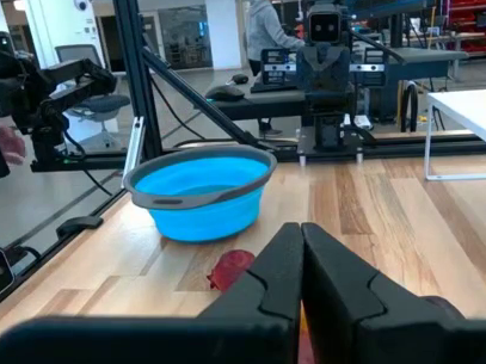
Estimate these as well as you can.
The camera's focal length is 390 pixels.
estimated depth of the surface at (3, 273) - 437 millimeters.
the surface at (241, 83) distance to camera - 1339 millimeters.
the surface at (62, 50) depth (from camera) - 3667 millimeters.
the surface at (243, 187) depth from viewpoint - 453 millimeters.
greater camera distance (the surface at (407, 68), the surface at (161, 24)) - The surface at (161, 24).
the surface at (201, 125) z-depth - 914 millimeters.
